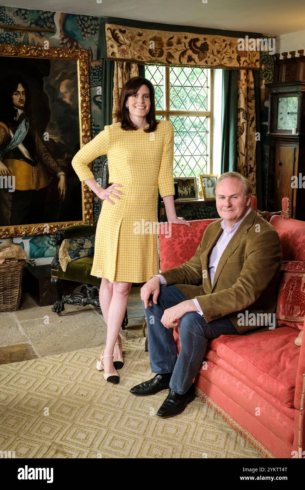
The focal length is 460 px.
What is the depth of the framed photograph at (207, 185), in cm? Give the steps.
Edge pixels: (209, 174), (208, 200)
Actual size ≈ 28.8 cm
Size in the image = √((209 − 208)² + (200 − 174)²) = 26 px
Depth = focal length × actual size ÷ size in the image = 460 × 28.8 ÷ 26 = 509.5 cm
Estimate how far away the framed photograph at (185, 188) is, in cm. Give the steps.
Edge pixels: (174, 187), (197, 187)
Actual size ≈ 25.8 cm
Size in the image = 197 − 174 = 23 px
Depth = focal length × actual size ÷ size in the image = 460 × 25.8 ÷ 23 = 516.0 cm
